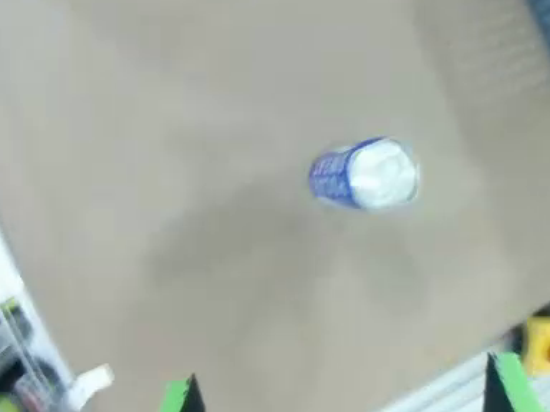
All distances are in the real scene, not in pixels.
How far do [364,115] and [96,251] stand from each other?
0.270 meters

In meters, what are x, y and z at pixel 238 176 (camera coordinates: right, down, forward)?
(-0.032, -0.026, 0.453)

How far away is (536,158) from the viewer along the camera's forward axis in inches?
19.50

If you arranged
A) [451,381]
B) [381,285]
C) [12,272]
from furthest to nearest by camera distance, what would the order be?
[451,381]
[381,285]
[12,272]

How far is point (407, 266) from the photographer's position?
477 mm

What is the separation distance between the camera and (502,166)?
19.27 inches

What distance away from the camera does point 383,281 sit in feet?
1.557

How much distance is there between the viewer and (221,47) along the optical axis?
0.448m

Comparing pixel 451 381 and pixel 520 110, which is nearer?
pixel 520 110

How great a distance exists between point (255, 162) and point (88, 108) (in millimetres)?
157

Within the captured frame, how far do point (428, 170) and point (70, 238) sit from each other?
33.5 centimetres

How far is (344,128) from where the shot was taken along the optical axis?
0.466 meters

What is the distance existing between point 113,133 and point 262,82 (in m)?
0.139

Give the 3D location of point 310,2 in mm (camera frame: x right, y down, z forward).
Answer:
(29, -191, 458)

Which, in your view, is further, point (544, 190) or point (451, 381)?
point (451, 381)

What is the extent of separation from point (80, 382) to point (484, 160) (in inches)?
17.40

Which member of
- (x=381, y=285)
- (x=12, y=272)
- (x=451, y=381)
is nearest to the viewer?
(x=12, y=272)

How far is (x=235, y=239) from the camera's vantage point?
1.490ft

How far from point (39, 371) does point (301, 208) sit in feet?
0.918

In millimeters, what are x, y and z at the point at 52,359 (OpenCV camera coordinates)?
(-203, 134, 423)

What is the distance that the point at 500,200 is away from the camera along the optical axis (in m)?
0.490

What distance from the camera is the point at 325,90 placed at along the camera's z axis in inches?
18.20

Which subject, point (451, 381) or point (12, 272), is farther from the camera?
point (451, 381)
